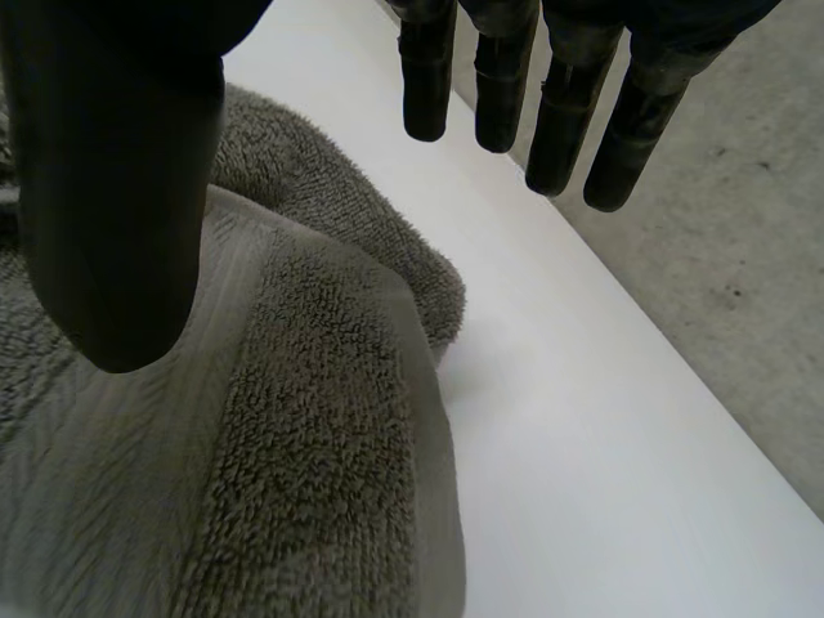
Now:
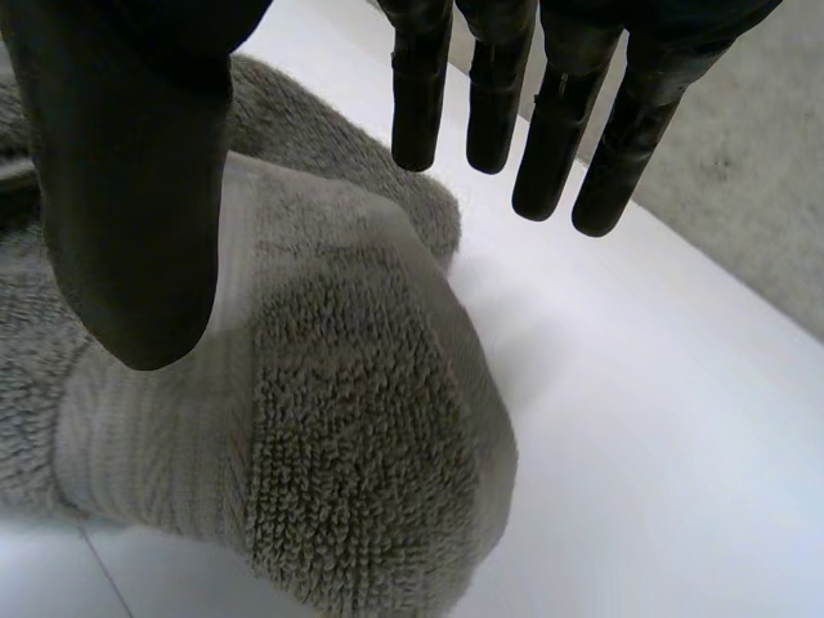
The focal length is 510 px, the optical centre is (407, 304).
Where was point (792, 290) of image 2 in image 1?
[778, 433]
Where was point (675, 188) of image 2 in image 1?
[682, 305]
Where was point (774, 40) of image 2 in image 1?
[803, 189]
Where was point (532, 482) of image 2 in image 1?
[478, 589]
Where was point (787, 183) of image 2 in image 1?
[791, 328]
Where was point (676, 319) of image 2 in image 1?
[658, 441]
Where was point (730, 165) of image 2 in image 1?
[740, 296]
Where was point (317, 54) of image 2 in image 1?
[364, 99]
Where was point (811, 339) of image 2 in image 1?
[788, 487]
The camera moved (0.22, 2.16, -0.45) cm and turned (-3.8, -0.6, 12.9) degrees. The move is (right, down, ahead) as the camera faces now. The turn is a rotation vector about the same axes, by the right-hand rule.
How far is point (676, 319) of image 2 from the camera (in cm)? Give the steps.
In image 1: (658, 441)
Lens distortion: small
With the camera's turn undone = (658, 441) rotated by (3.8, 0.6, -12.9) degrees = (682, 347)
Disparity in y = 347 - 319 = 28 px
Pixels from centre = 347 - 304 = 43 px
Depth = (focal length * move down - pixels from centre * move ahead) / disparity = (510 * 2.16 - 43 * (-0.45)) / 28 = (1101.6 - (-19.35)) / 28 = 1120.95 / 28 = 40.0 cm
